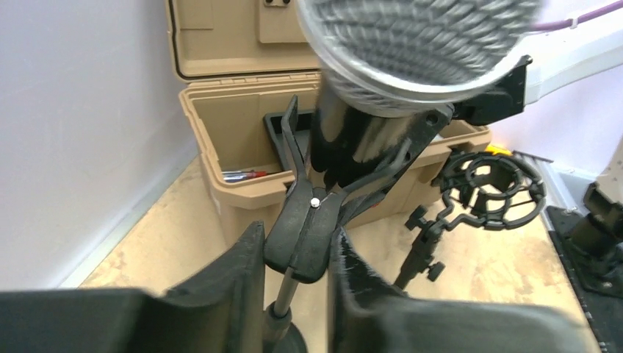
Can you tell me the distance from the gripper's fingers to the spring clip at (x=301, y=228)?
11 millimeters

